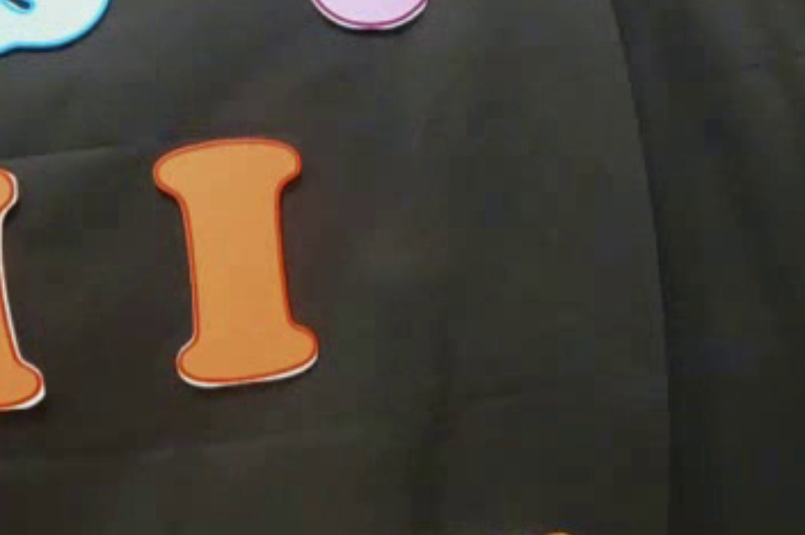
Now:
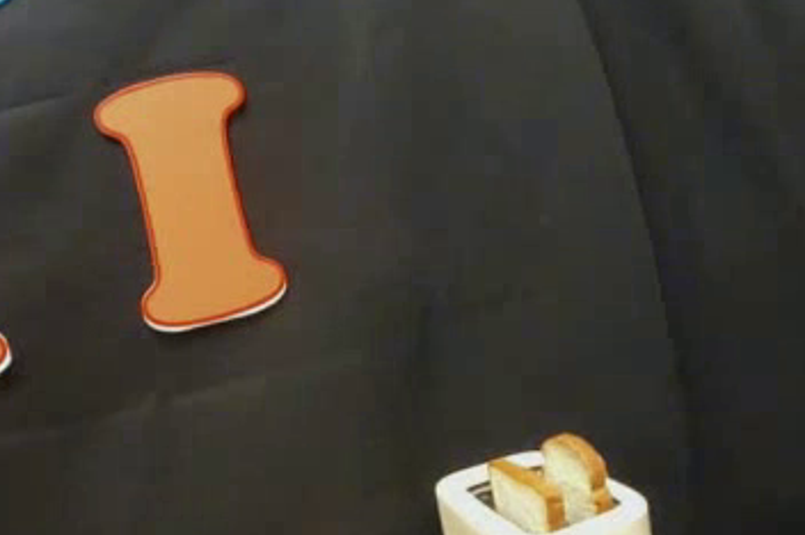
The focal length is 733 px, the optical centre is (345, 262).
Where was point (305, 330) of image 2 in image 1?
[329, 397]
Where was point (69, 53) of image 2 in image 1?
[135, 102]
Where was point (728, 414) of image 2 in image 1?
[711, 511]
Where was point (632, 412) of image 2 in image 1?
[624, 505]
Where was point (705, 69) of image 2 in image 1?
[746, 187]
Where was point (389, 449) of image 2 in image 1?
[395, 515]
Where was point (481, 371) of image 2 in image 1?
[488, 450]
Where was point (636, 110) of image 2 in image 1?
[673, 215]
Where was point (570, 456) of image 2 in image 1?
out of view
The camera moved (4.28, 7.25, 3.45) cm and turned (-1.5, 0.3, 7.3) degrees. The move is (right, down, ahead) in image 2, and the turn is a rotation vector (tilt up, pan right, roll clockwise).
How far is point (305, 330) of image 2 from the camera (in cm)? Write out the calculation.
In image 1: (329, 397)
Lens distortion: too large to triangulate
Estimated depth ≈ 82.3 cm
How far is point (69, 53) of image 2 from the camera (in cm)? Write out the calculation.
In image 1: (135, 102)
Lens distortion: too large to triangulate
Estimated depth ≈ 76.1 cm
